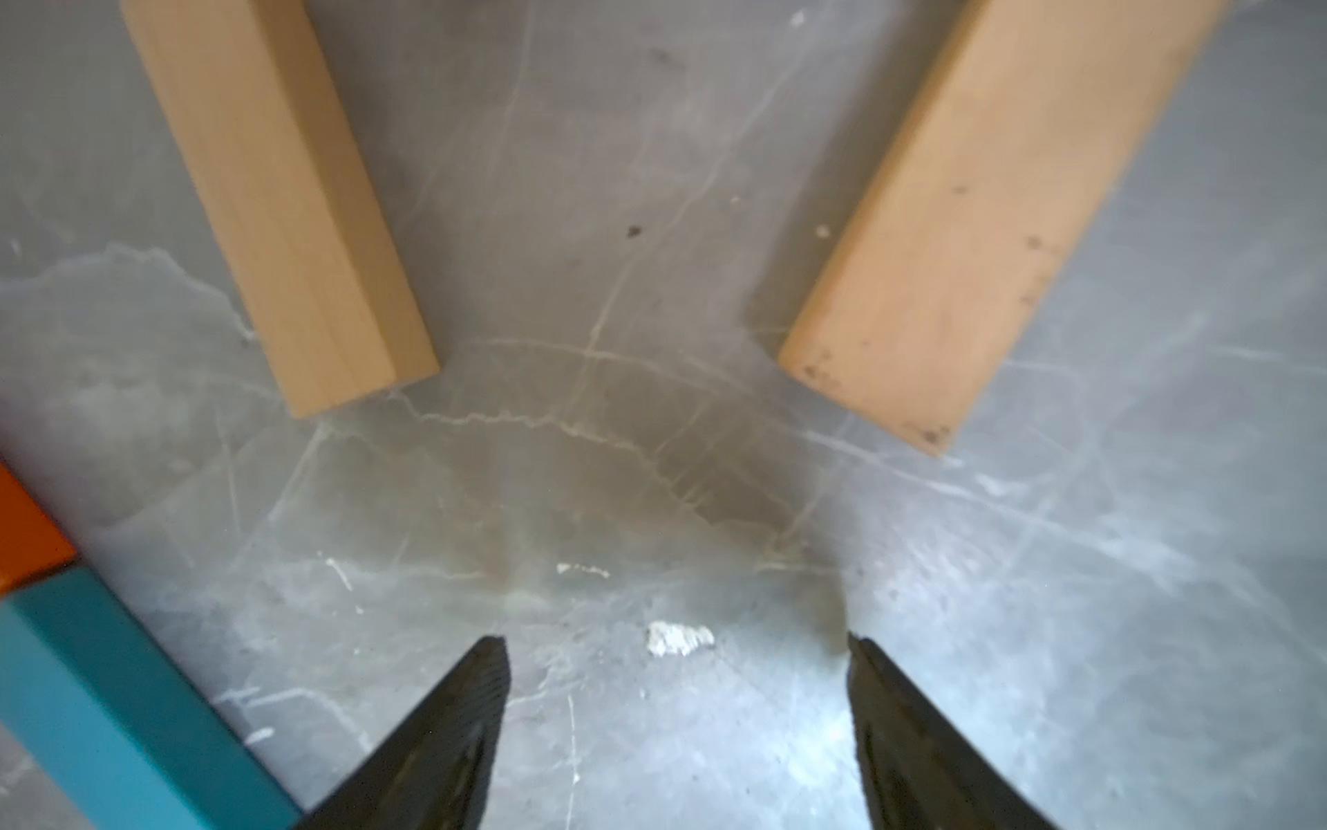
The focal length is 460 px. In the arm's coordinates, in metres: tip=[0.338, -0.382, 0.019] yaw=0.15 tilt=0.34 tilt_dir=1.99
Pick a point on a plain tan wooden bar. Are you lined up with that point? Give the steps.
Plain tan wooden bar: at (232, 56)
Spot straight below the gripper: (671, 635)
Gap right in the picture ≈ -0.076 m
Gap up in the picture ≈ 0.109 m
Picture right, in the arm's axes = (cos(yaw), sin(yaw)) = (cos(0.15), sin(0.15)) = (0.989, 0.149)
Picture up, in the arm's axes = (-sin(yaw), cos(yaw)) = (-0.149, 0.989)
Move = gap right × picture right + gap up × picture up = -0.076 × (0.989, 0.149) + 0.109 × (-0.149, 0.989) = (-0.091, 0.096) m
New position = tip + move = (0.338, -0.382) + (-0.091, 0.096) = (0.247, -0.286) m
Length of the move = √((-0.091)² + 0.096²) = 0.132 m
Lined up (within 0.02 m)? 0.132 ≥ 0.02, so no
